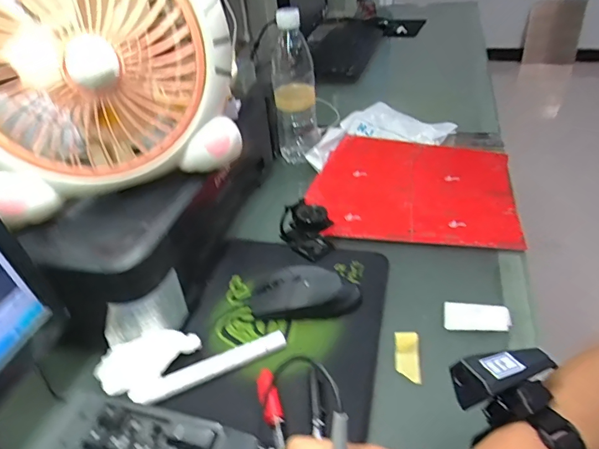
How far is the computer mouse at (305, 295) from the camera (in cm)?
46.3
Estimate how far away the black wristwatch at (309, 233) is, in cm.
53.5
